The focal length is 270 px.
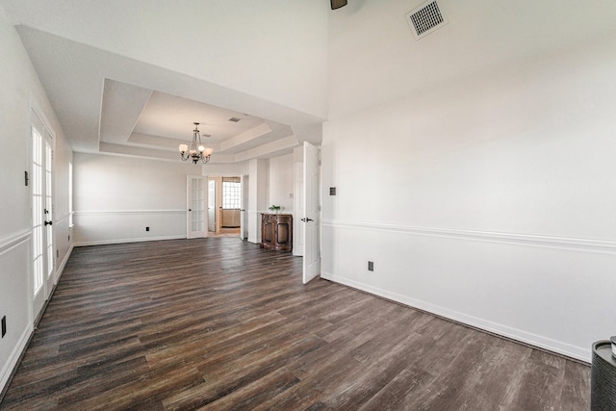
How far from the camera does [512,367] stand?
2076mm

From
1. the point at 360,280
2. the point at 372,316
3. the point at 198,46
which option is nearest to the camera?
the point at 198,46

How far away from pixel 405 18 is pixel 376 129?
4.11ft

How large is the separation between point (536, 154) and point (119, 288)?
5106 millimetres

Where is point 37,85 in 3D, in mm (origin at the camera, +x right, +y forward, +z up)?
(-2658, 2643, 1180)

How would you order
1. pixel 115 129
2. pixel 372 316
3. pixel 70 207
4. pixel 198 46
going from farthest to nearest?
pixel 70 207, pixel 115 129, pixel 372 316, pixel 198 46

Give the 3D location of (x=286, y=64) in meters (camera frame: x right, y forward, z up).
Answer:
(-0.25, 3.06, 1.61)

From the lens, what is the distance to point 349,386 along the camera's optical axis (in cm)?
183

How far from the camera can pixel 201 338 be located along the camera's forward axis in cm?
245

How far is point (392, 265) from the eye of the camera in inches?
134

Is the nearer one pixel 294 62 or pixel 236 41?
pixel 236 41

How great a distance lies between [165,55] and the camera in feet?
7.66

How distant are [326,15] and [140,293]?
4.13 meters

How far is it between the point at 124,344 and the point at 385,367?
2.20 metres

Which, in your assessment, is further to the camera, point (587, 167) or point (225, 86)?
point (225, 86)

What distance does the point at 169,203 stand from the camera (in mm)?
8320

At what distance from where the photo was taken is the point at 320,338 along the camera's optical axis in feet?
8.05

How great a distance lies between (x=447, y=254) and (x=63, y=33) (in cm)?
386

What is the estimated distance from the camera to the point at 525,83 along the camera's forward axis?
7.91 ft

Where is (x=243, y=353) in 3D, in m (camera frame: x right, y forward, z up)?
(-0.52, 2.20, -1.21)

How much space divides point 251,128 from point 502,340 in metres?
5.56

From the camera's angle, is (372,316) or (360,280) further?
(360,280)

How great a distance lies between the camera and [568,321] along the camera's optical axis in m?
2.22
